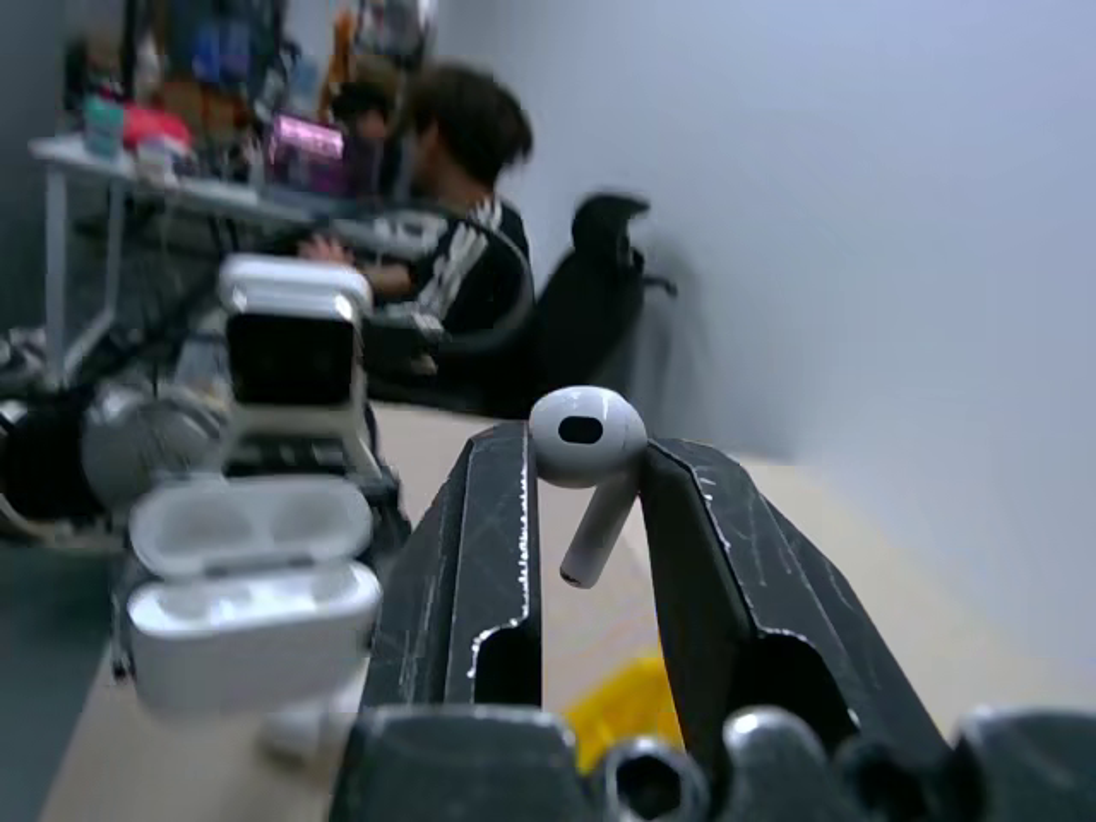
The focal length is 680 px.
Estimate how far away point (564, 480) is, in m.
0.099
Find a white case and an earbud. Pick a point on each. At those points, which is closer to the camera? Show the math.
White case: pixel (257, 615), depth ≈ 13.6 cm
Earbud: pixel (588, 435), depth ≈ 9.7 cm
Compare the depths: 9.7 < 13.6
Answer: earbud
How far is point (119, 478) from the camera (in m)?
0.290
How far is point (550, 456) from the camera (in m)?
0.097
